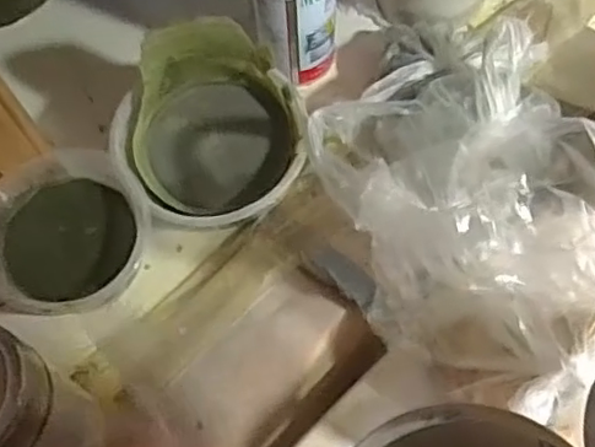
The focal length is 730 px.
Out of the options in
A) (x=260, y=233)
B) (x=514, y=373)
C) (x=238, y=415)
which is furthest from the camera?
(x=260, y=233)

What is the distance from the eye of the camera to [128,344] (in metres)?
0.503

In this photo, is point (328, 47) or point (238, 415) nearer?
point (238, 415)

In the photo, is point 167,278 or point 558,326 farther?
point 167,278

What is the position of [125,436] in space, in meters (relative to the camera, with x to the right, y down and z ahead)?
(-0.113, 0.140, 0.479)

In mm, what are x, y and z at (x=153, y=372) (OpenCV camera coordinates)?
(-97, 101, 492)

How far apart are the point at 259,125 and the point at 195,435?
0.723 ft

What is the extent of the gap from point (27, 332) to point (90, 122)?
0.177 m

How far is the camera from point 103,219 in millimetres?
504

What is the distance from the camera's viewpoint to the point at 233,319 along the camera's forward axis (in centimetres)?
50.3

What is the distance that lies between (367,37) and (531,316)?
30.9cm

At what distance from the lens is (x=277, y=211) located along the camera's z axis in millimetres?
537

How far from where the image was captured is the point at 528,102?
0.523m

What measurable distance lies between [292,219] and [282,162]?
41mm

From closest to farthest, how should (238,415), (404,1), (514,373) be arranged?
1. (514,373)
2. (238,415)
3. (404,1)

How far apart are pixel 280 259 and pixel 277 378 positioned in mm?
82

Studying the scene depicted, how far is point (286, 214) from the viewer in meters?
0.533

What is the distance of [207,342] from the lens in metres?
0.499

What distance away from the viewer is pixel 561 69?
0.553 metres

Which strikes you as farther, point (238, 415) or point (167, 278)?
point (167, 278)

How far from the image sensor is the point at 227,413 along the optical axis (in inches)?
18.88

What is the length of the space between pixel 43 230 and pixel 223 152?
0.136m

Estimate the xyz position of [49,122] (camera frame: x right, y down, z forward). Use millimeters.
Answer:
(-202, -82, 593)
